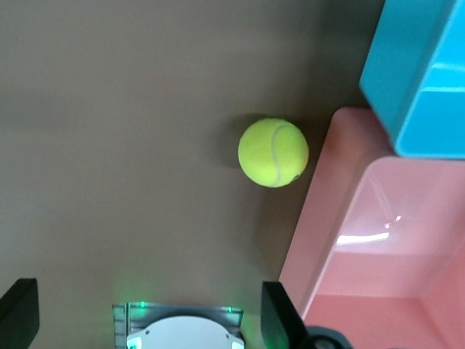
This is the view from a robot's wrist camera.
Q1. Which way does the blue bin near (426, 76) have to go in the picture to reach the pink bin near (386, 267)? Up or down?
1) up 2) down
A1. 2

Q2. which direction does the blue bin near (426, 76) need to be dragged to reach the yellow-green tennis ball, right or left?
1) left 2) right
A2. 1

Q3. Direction check: does moving the pink bin near (386, 267) to the yellow-green tennis ball mean going left or right in the image?
1) left 2) right
A3. 1

Q4. Quick check: is the yellow-green tennis ball less than 50mm wide?
1) No 2) Yes
A4. 1

Q5. Which way does the blue bin near (426, 76) have to go in the picture to reach the yellow-green tennis ball? Up or down?
1) up 2) down
A5. 2

Q6. Toward the pink bin near (386, 267): does the blue bin near (426, 76) go closer to the camera or farther from the camera?
1) closer 2) farther
A6. 2

